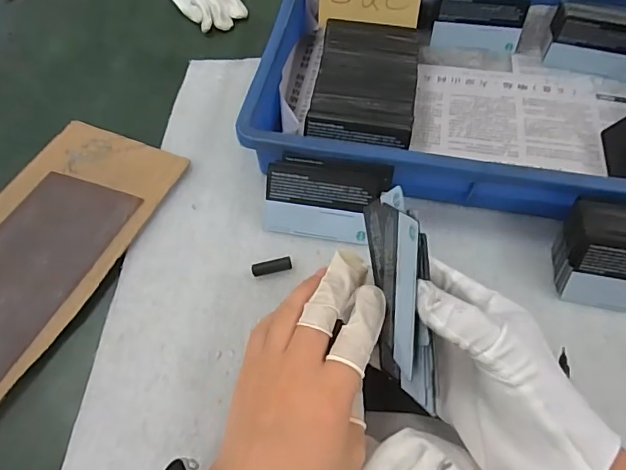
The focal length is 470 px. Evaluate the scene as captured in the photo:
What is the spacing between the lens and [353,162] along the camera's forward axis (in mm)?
358

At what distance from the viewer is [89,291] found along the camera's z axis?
1.150 ft

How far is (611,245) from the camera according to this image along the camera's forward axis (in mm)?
328

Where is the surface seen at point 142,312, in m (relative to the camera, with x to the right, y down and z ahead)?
(-0.128, 0.058, 0.347)

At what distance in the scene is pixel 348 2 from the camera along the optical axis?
43.5 cm

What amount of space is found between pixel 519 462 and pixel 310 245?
0.646ft

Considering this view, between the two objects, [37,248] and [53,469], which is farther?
[37,248]

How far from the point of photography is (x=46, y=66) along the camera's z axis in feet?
1.60

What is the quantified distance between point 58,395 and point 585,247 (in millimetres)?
371

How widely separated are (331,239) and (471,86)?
0.735ft

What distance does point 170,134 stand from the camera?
1.433 feet

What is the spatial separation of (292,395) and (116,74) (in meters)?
0.41

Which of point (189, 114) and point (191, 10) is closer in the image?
point (189, 114)

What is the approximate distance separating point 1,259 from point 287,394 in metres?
0.27

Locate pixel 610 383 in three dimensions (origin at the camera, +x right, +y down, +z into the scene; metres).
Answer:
(0.196, 0.098, 0.330)

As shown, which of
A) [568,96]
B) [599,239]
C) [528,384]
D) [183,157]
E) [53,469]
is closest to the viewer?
[528,384]

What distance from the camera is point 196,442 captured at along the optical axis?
0.986 feet

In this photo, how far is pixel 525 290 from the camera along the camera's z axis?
36.1cm

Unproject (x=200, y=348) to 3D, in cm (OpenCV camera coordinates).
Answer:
(-8.0, 8.1, 33.4)

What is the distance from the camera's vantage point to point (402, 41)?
42.8 centimetres

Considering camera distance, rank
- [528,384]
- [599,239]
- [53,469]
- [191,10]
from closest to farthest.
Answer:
[528,384]
[53,469]
[599,239]
[191,10]

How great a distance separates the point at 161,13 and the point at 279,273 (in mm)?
372

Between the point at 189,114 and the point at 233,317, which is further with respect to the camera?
the point at 189,114
